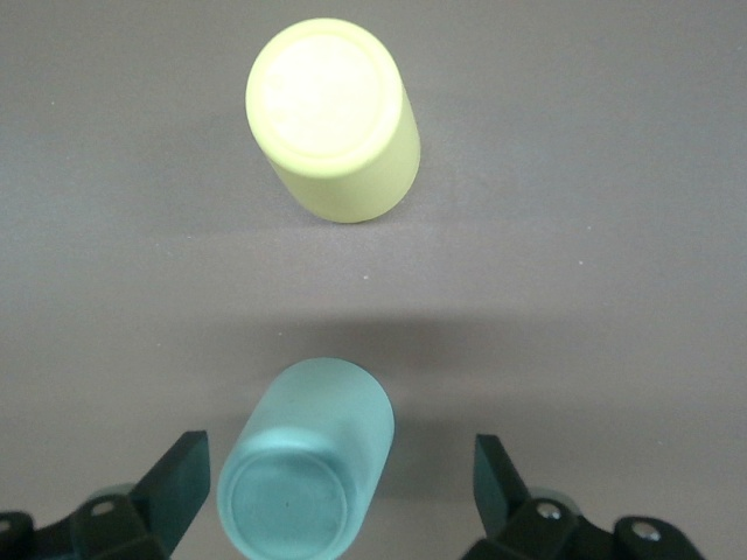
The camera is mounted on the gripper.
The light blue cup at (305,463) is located 16 mm from the end effector's fingertips.
